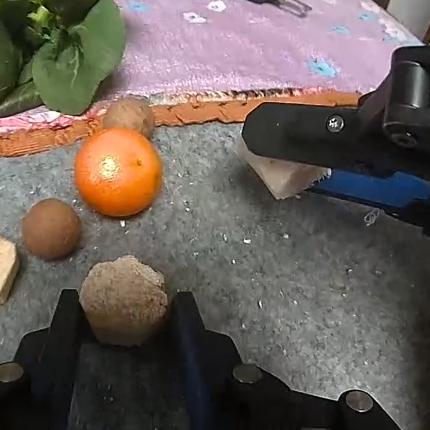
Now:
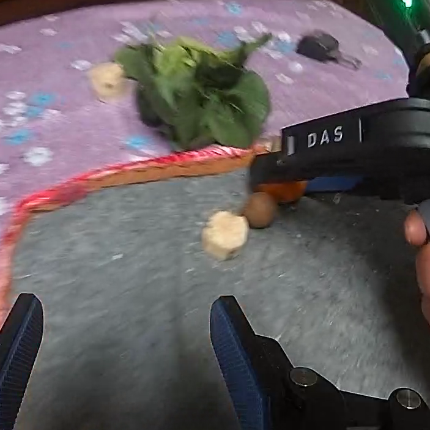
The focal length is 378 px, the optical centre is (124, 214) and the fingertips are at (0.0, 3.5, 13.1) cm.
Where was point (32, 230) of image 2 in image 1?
out of view
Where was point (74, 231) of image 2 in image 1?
out of view
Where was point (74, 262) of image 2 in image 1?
out of view
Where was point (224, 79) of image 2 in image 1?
[64, 10]
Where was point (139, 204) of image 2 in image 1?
out of view
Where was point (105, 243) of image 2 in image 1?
out of view
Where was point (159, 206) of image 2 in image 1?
out of view
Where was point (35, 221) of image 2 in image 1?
out of view
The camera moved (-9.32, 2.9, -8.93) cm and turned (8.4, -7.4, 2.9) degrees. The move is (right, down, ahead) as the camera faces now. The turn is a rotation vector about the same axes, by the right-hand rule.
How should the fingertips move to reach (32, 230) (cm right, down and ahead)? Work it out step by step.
In image 1: out of view, so can't triangulate
Estimated depth ≈ 24.3 cm
Right of the camera ≈ -6.1 cm
Down from the camera ≈ 1.0 cm
Offset = (right, down, depth) - fingertips = (-6.1, 1.0, 24.3) - (0.0, 3.5, 13.1) = (-6.1, -2.5, 11.2) cm
If I closed now, would that point be between the fingertips? no
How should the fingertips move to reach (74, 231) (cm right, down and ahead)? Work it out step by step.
In image 1: out of view, so can't triangulate
Estimated depth ≈ 23.6 cm
Right of the camera = (x - centre x) · depth / focal length = (74 - 124) · 23.6 / 378 = -3.1 cm
Down from the camera = (y - centre y) · depth / focal length = (231 - 214) · 23.6 / 378 = 1.1 cm
Offset = (right, down, depth) - fingertips = (-3.1, 1.1, 23.6) - (0.0, 3.5, 13.1) = (-3.1, -2.4, 10.5) cm
If I closed now, would that point be between the fingertips? no
